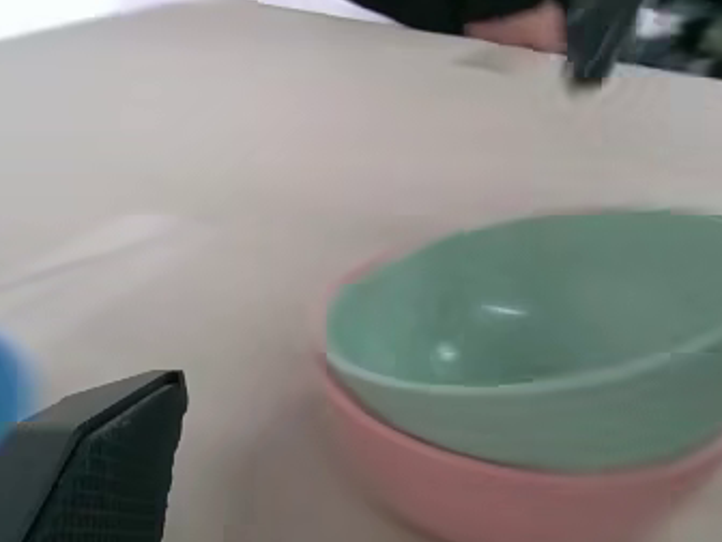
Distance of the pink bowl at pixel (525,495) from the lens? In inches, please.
Estimated at 7.8 in.
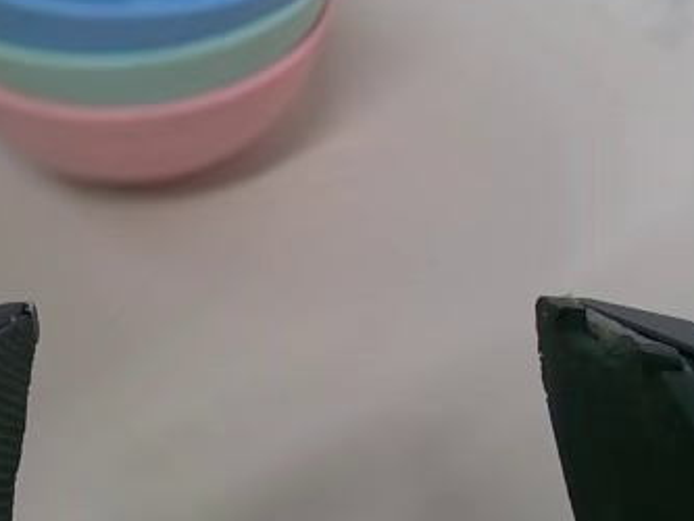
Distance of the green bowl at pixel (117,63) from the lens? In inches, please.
Estimated at 8.0 in.
